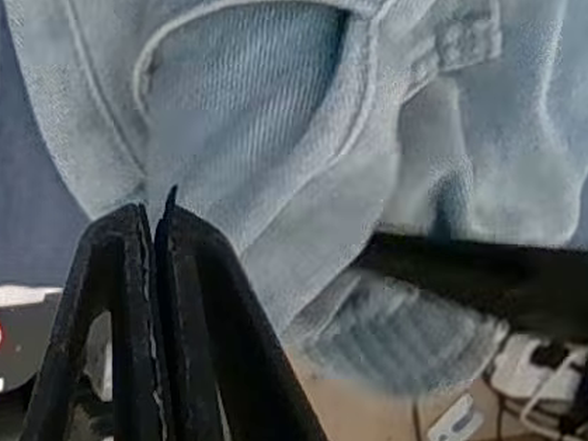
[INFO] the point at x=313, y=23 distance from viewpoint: 23.8 centimeters
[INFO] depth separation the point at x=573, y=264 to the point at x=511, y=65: 4.1 centimeters
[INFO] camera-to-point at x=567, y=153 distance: 32.2 centimeters
